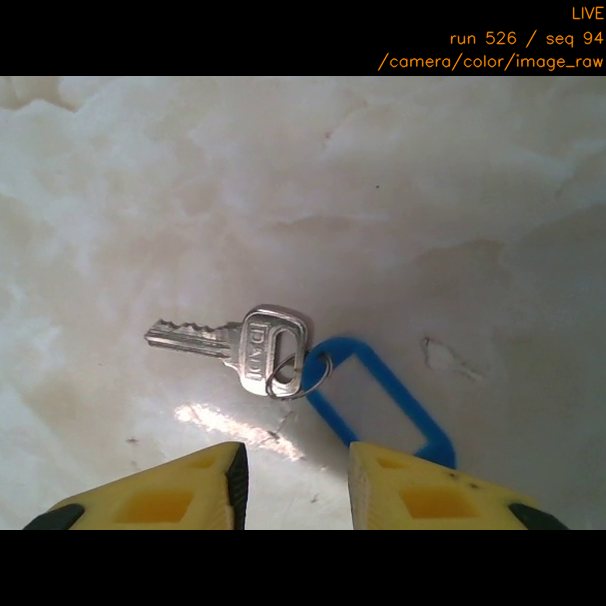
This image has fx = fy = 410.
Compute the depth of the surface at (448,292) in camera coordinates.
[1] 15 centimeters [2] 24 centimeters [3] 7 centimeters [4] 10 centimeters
4
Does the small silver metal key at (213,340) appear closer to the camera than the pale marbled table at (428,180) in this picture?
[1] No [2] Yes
1
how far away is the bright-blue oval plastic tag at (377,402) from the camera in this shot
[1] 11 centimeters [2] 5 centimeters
1
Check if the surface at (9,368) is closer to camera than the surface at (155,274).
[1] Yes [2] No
2
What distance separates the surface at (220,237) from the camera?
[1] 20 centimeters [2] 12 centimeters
2
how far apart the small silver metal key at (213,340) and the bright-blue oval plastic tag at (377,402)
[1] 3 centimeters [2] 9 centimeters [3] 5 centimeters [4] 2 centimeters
3
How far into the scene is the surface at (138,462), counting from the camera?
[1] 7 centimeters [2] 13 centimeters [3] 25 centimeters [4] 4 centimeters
2
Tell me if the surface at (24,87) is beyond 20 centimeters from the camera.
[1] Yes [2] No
2
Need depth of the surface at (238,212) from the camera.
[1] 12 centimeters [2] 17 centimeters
1
